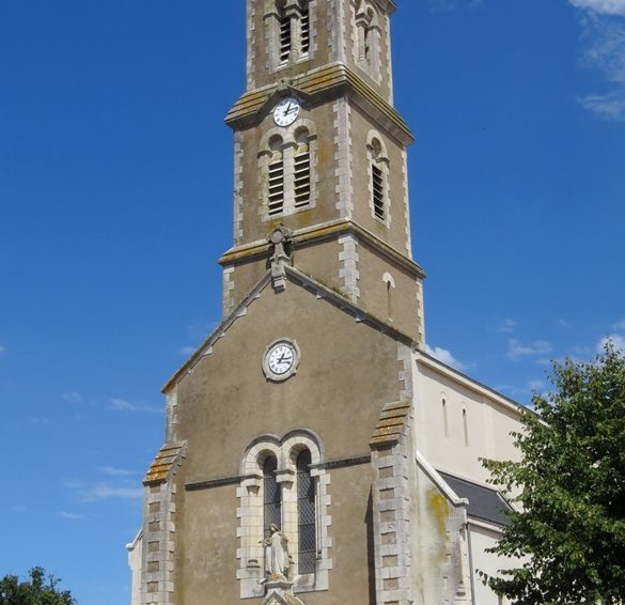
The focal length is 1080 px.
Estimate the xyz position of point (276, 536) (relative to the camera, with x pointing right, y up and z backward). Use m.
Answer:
(-0.84, -5.40, -25.05)

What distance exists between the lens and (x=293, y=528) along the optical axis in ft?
85.2

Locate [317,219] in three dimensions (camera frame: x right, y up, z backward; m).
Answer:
(0.15, 2.37, -31.02)

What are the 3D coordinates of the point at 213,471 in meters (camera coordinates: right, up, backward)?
(-2.51, -4.28, -27.35)

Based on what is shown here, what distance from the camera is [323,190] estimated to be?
31.3 meters

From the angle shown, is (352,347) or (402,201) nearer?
(352,347)

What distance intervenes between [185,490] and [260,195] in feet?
31.2

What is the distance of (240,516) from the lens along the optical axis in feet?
87.0

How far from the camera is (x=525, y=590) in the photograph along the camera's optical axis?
2136 cm

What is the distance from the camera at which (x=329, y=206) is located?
30930mm

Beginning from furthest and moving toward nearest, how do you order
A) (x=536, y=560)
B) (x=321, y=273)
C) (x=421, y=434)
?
1. (x=321, y=273)
2. (x=421, y=434)
3. (x=536, y=560)

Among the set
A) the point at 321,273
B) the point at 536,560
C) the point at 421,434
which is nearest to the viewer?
the point at 536,560

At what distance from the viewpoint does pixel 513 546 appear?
20.4 meters

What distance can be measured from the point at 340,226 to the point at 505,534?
11.7 metres

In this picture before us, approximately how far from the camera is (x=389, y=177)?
3343 centimetres

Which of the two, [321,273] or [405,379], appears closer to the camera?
[405,379]

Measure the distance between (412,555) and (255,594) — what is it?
171 inches

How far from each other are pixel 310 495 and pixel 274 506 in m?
1.13

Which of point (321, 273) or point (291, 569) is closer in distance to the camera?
point (291, 569)

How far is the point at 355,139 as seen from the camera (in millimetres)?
32017

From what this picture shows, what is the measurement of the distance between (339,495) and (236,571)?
3.28 meters

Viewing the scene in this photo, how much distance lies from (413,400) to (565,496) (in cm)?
621

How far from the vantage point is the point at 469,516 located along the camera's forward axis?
23.7m
